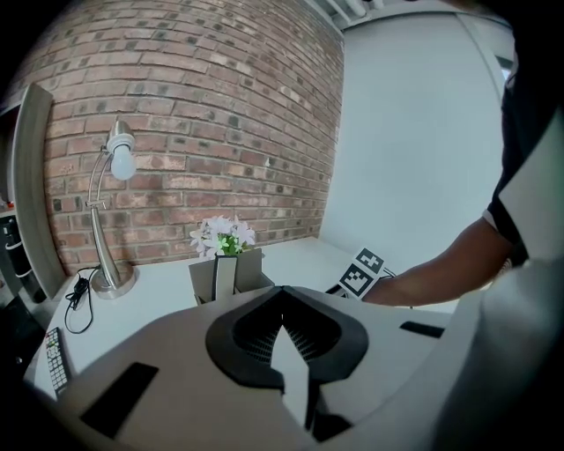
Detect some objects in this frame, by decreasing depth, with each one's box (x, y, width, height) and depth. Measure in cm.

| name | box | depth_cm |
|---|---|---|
| white flower | [189, 230, 16, 24] | 37.5 |
| white flower | [233, 222, 22, 25] | 37.2 |
| white flower | [234, 233, 9, 21] | 36.2 |
| white flower | [207, 216, 27, 18] | 33.8 |
| white flower | [203, 233, 24, 24] | 32.0 |
| gray cardboard box | [189, 248, 85, 57] | 29.2 |

